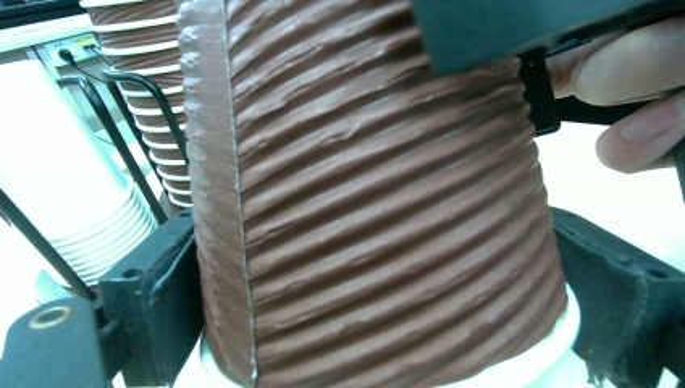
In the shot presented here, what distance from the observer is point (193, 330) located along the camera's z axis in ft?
0.253

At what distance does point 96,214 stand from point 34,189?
0.109ft

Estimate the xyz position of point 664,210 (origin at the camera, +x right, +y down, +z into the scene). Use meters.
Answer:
(0.231, 0.012, 0.249)

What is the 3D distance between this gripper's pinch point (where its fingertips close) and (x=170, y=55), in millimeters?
195

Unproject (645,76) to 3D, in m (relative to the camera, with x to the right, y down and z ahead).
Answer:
(0.087, -0.034, 0.100)

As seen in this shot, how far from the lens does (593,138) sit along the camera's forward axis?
0.338 m

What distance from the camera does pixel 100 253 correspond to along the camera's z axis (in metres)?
0.228

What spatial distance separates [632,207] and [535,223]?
0.265 metres

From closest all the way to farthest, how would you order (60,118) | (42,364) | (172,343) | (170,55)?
1. (42,364)
2. (172,343)
3. (60,118)
4. (170,55)

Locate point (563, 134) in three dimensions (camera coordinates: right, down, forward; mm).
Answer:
(222, -60, 350)

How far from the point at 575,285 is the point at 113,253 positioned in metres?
0.260

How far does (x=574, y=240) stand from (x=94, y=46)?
5.529ft

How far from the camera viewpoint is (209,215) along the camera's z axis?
0.203 feet

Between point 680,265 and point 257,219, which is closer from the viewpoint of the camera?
point 257,219

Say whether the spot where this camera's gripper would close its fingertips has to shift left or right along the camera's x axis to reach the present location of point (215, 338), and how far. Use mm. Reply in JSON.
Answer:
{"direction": "left", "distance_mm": 33}

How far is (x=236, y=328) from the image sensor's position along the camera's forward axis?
0.060 metres

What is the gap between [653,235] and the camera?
23.2 cm

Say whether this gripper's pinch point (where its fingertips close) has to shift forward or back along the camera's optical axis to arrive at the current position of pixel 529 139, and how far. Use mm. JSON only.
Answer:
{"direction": "back", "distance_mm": 51}

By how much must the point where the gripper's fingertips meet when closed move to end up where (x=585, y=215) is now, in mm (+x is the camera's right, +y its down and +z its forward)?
(168, 8, 141)

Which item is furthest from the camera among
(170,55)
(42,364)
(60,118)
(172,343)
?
(170,55)

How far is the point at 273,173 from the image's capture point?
0.053 metres

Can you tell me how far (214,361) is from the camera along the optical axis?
67 millimetres

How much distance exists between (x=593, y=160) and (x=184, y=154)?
343 millimetres

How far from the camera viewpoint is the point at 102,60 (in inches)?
52.93

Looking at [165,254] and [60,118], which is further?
[60,118]

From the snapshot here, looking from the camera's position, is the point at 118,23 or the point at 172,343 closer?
the point at 172,343

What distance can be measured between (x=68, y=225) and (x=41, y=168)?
37 mm
